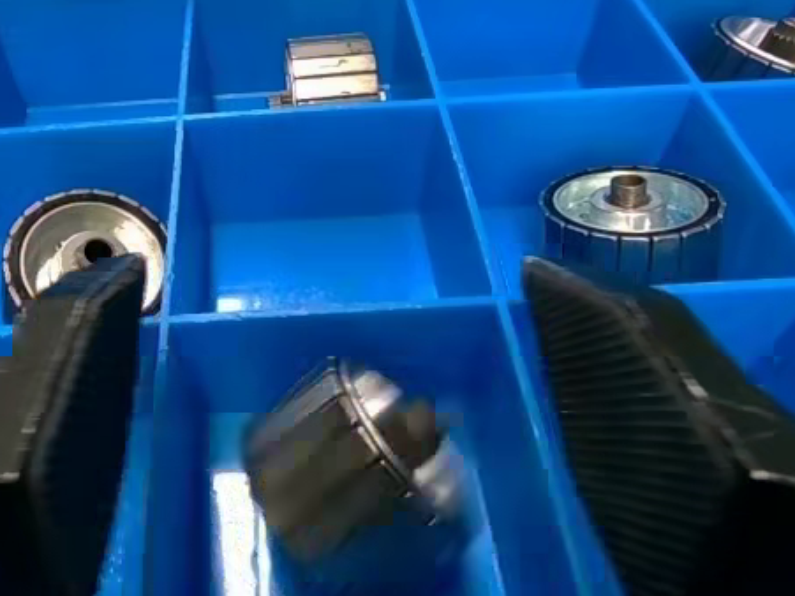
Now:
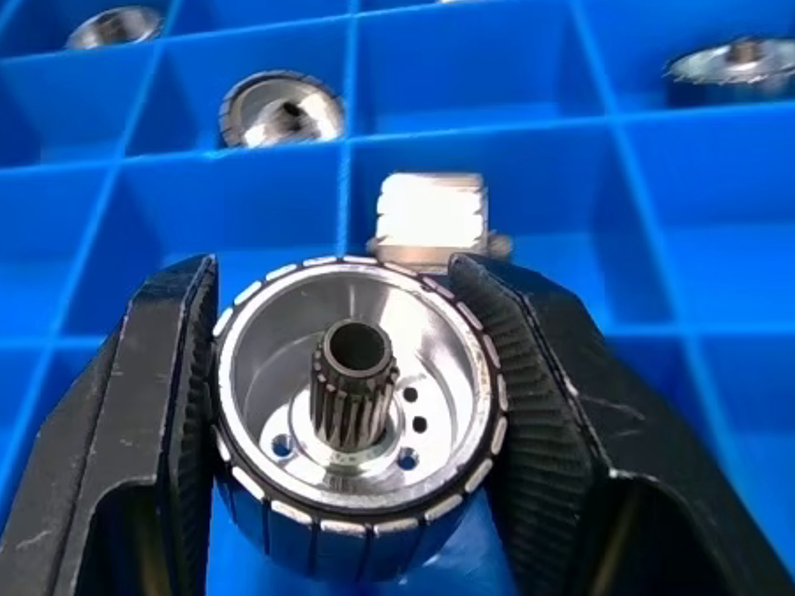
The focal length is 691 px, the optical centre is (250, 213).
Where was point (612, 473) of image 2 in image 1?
on the gripper
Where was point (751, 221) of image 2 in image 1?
hidden
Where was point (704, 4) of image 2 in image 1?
[583, 123]
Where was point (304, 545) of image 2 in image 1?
on the gripper
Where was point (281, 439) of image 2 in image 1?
out of view
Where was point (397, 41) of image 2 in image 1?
[236, 149]
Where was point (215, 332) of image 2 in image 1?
on the gripper
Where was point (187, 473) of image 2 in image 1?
on the gripper
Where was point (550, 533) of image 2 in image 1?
on the gripper
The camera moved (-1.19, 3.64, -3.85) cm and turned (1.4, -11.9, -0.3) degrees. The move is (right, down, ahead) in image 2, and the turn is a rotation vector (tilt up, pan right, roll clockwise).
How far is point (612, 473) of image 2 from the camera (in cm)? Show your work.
In image 1: it moves with the camera, so can't triangulate
Estimated depth: about 5.8 cm
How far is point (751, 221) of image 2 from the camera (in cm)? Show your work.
In image 1: hidden, so can't triangulate
Estimated depth: about 15.0 cm
